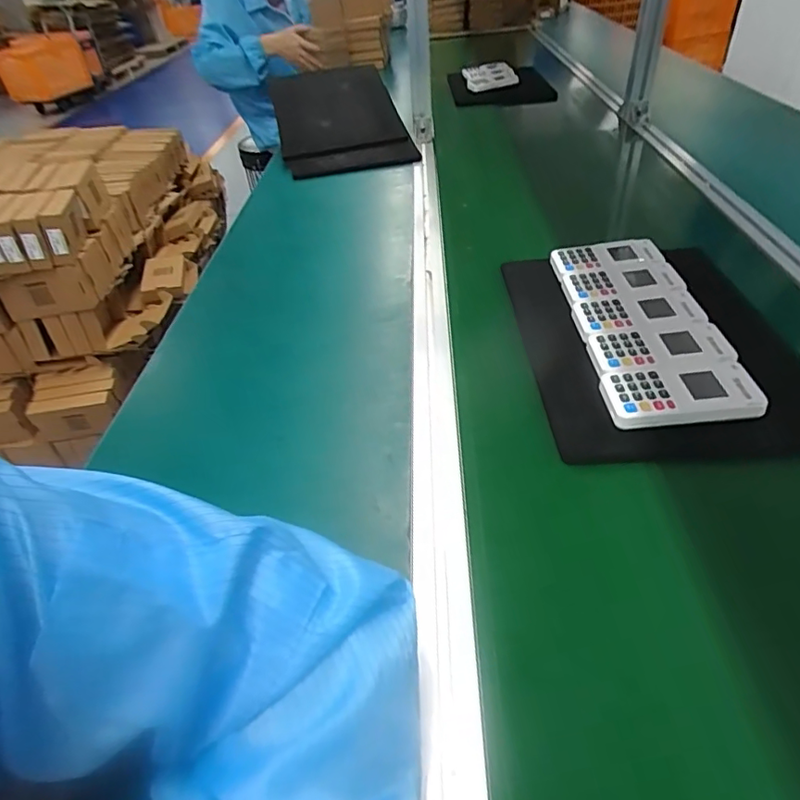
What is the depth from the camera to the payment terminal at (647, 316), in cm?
56.6
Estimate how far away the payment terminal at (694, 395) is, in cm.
47.4
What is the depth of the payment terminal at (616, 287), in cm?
61.3
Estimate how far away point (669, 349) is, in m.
0.51
